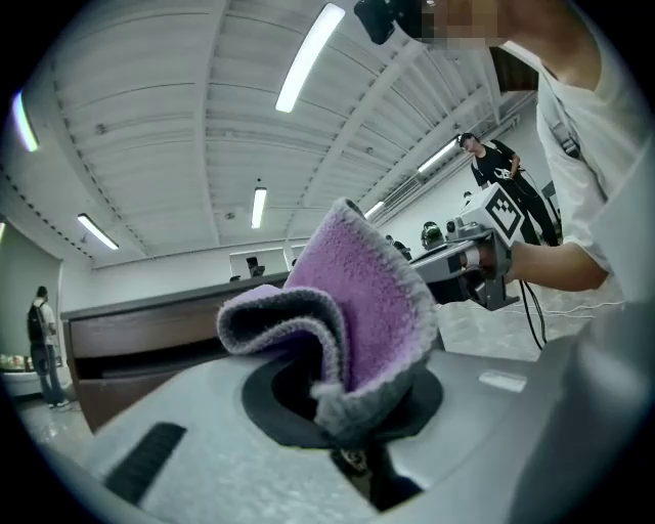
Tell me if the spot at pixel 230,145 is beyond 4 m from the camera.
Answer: no
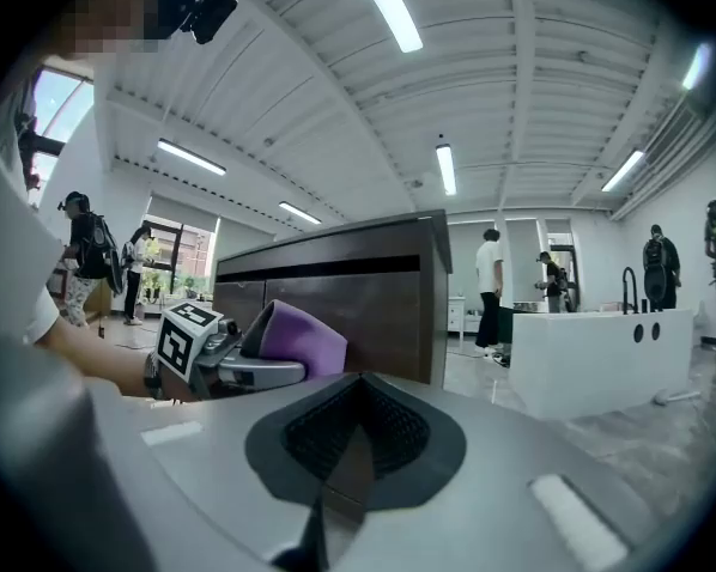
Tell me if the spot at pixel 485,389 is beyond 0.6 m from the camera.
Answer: yes
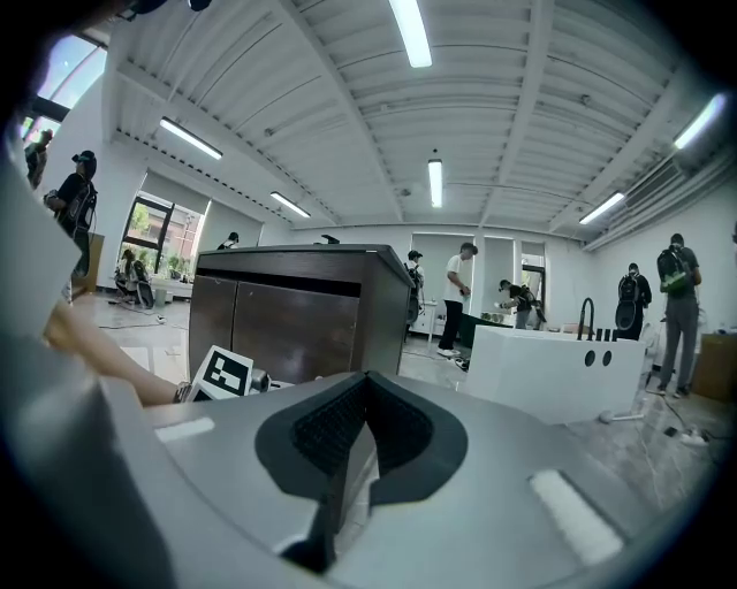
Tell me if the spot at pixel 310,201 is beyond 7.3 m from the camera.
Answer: no
